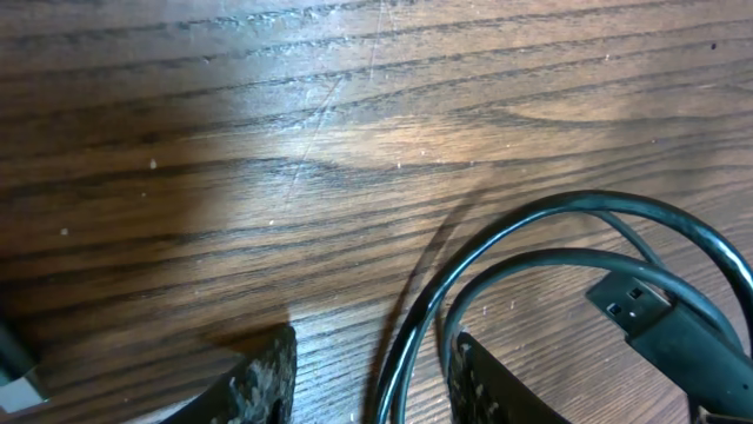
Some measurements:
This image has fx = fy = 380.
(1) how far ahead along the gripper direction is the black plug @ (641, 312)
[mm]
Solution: ~29 mm
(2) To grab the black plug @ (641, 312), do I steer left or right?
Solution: right
